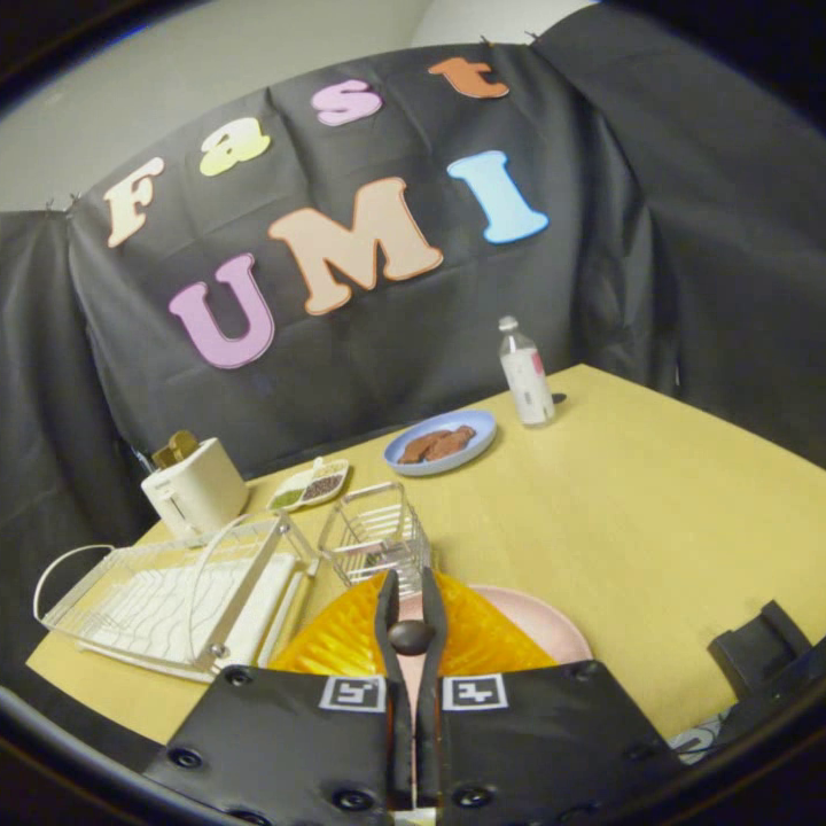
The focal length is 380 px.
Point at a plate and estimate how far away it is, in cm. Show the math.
Location: (478, 420)
Edges: (388, 463), (495, 423)
Span in pixels = sqrt((495 - 388)^2 + (463 - 423)^2) = 114 px
Physical span: about 20.8 cm
Distance = focal length * physical span / span in pixels = 380 * 20.8 / 114 = 69.3 cm
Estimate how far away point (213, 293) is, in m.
0.88
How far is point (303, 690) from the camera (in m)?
0.06
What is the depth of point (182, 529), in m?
0.59
